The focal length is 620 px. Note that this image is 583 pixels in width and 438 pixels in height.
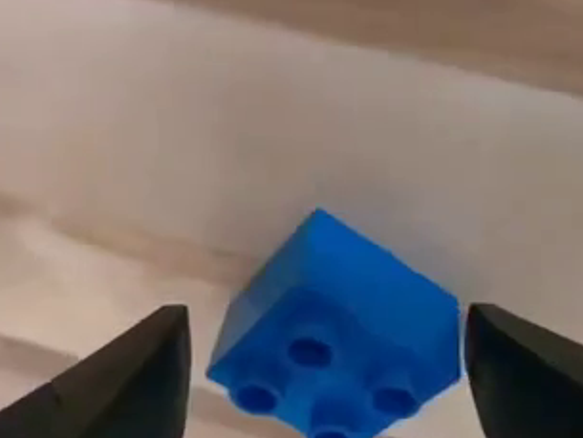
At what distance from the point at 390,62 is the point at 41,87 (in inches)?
2.31

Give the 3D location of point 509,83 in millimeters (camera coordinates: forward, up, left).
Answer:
(92, 20, -32)

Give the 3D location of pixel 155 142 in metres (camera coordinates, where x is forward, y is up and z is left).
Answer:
(0.108, 0.013, 0.024)

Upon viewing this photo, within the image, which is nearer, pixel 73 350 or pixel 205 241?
pixel 205 241

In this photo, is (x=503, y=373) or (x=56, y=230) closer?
(x=503, y=373)

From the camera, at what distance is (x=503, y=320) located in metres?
0.099

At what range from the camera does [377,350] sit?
9.9 centimetres

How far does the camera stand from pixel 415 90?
9.5 cm

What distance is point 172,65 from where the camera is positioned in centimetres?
9.9

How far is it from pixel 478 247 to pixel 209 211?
0.049 m

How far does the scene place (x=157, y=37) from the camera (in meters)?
0.096

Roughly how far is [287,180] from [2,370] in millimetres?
99

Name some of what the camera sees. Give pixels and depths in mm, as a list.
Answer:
- small blue studded block (337, 337): 98 mm

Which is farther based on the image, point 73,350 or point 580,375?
point 73,350

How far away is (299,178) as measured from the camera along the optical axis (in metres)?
0.107

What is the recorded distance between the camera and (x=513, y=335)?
3.60 inches

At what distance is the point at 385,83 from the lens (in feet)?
0.311
